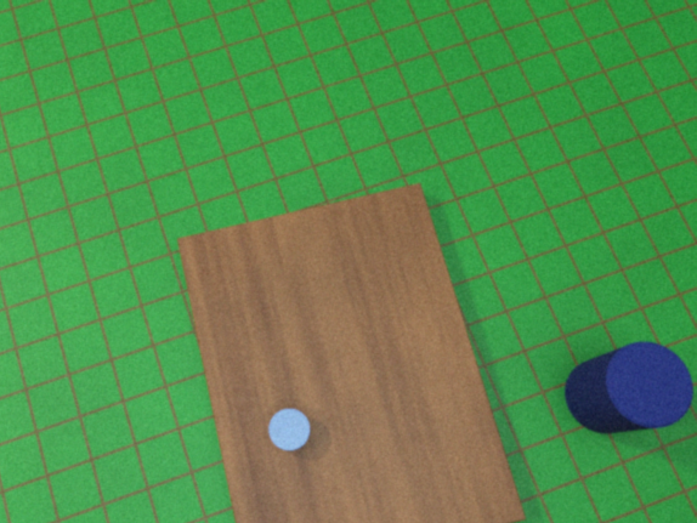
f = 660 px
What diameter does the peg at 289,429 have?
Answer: 1.7 cm
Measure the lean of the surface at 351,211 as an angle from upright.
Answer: 90 degrees
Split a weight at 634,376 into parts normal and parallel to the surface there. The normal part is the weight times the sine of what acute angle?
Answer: 90 degrees
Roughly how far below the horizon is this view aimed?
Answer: 72 degrees
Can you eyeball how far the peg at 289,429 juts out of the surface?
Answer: 1.0 cm
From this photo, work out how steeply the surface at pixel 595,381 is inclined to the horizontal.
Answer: 90 degrees
